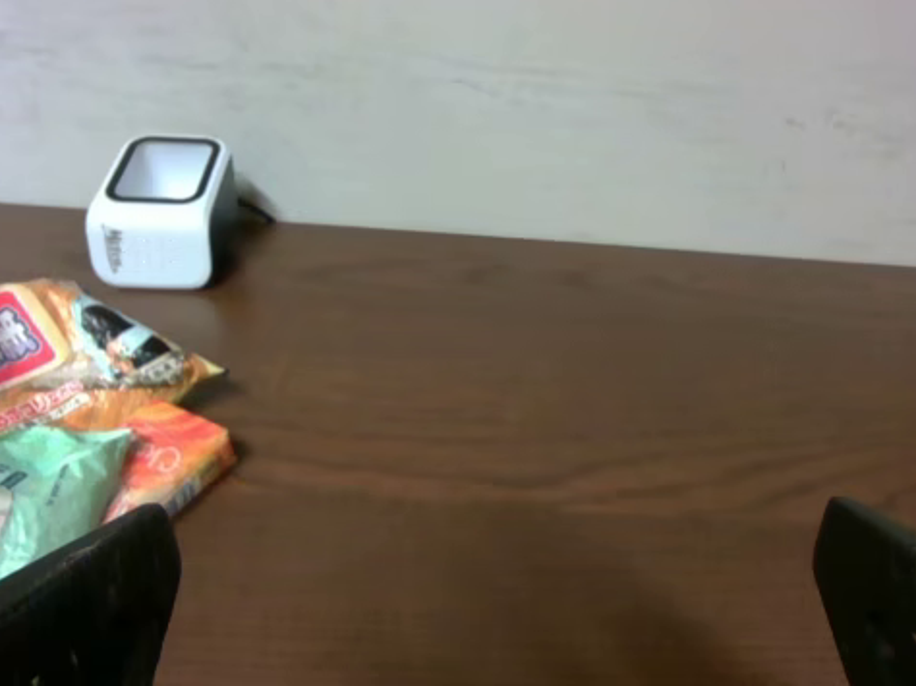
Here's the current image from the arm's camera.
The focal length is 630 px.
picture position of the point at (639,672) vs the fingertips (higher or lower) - Lower.
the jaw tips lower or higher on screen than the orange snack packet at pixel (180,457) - Lower.
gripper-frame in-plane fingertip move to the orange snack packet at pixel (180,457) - Left 144 mm, down 101 mm.
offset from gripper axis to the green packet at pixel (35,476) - Left 180 mm, down 82 mm.
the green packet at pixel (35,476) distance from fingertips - 235 mm.
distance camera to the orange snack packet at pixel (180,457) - 292 mm.
